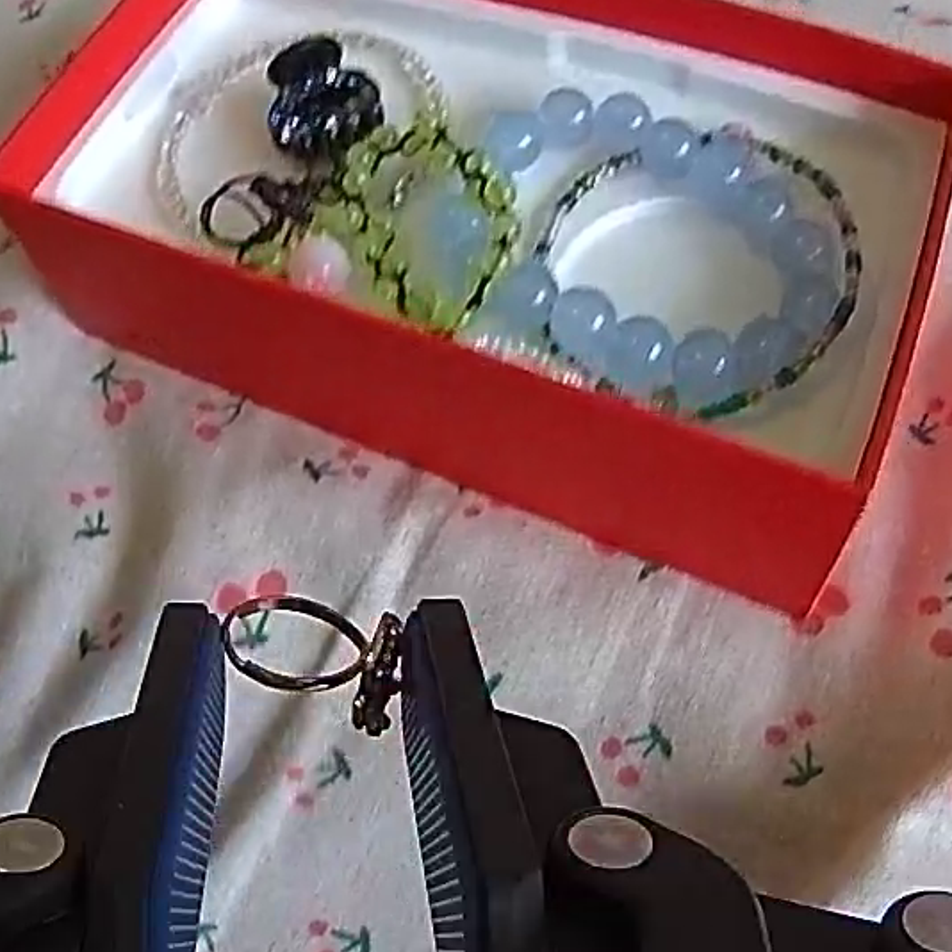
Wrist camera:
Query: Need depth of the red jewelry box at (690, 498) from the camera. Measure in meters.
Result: 0.168 meters.
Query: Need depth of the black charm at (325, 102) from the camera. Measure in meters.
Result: 0.216 meters.
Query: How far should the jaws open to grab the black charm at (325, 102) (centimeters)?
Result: 2.2 centimeters, roughly.
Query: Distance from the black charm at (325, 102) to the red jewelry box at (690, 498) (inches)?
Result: roughly 4.2 inches
